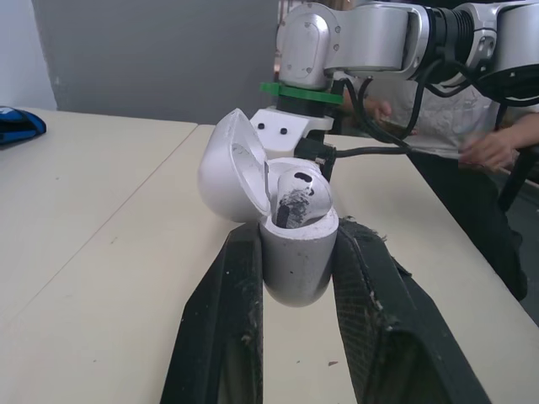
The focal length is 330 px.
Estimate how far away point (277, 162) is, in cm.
9.3
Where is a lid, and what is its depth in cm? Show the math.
Position in the image: (232, 170)
Edge pixels: (198, 168), (266, 163)
Apparent size = sqrt((266 - 198)^2 + (168 - 163)^2) = 68 px
Physical size: about 1.8 cm
Depth = focal length * physical size / apparent size = 330 * 1.8 / 68 = 8.7 cm
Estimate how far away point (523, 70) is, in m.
0.248
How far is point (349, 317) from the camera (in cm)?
7.3
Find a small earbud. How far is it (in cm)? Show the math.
Position in the image: (304, 191)
Edge pixels: (302, 225), (307, 167)
Apparent size = sqrt((307 - 302)^2 + (225 - 167)^2) = 58 px
Physical size: about 1.5 cm
Depth = focal length * physical size / apparent size = 330 * 1.5 / 58 = 8.5 cm
